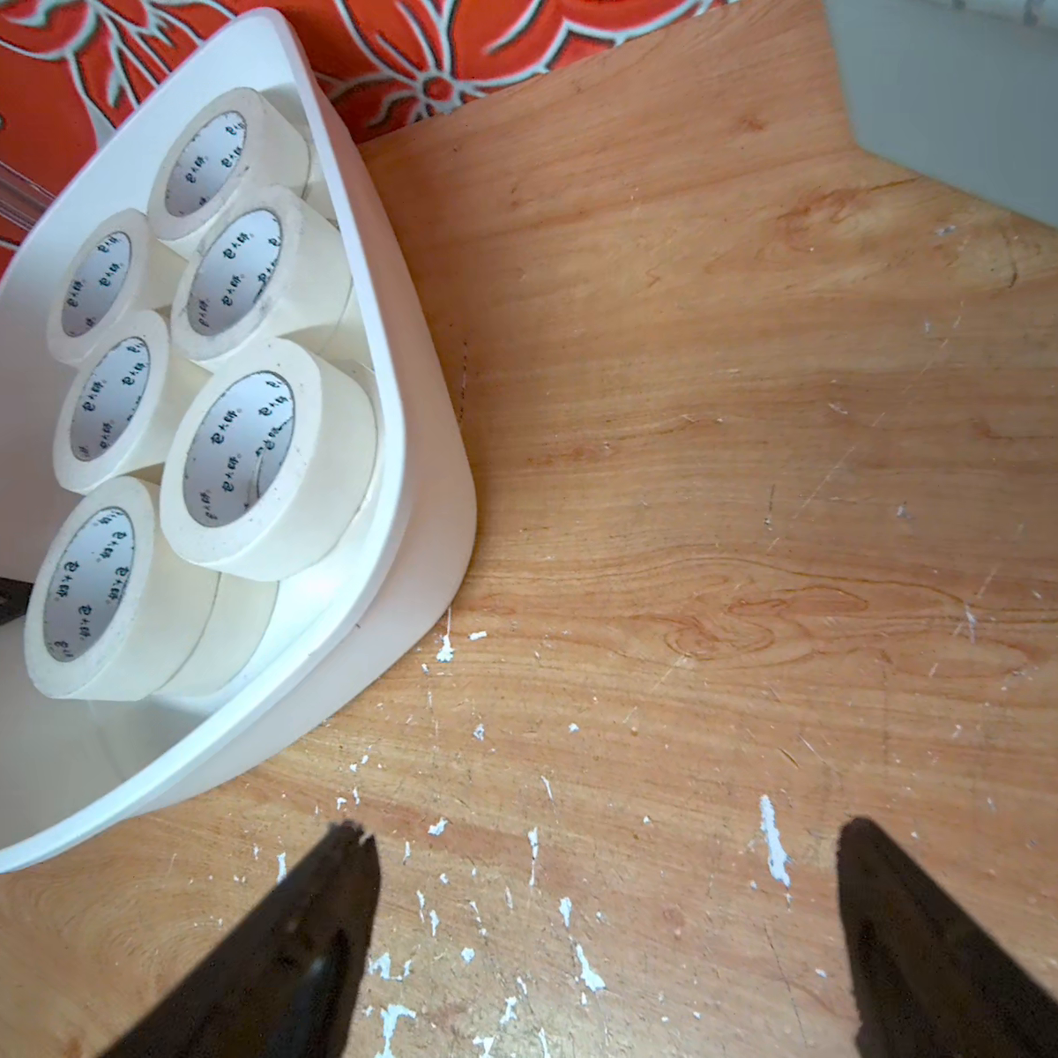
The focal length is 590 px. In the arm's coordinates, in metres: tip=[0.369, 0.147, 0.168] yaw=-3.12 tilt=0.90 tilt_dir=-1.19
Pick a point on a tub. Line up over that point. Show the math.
Tub: at (431, 512)
Spot straight below the gripper: (768, 799)
Gap right in the image ~ -0.116 m
Gap up in the image ~ 0.102 m
Image right, in the arm's axes = (cos(yaw), sin(yaw)) = (cos(-3.12), sin(-3.12)) = (-1.000, -0.022)
Image up, in the arm's axes = (-sin(yaw), cos(yaw)) = (0.022, -1.000)
Move = gap right * image right + gap up * image up = -0.116 * (-1.000, -0.022) + 0.102 * (0.022, -1.000) = (0.118, -0.099) m
New position = tip + move = (0.369, 0.147) + (0.118, -0.099) = (0.487, 0.048) m
Distance to move = sqrt(0.118**2 + (-0.099)**2) = 0.154 m
Lined up before the move (within 0.02 m)? 0.154 >= 0.02, so no
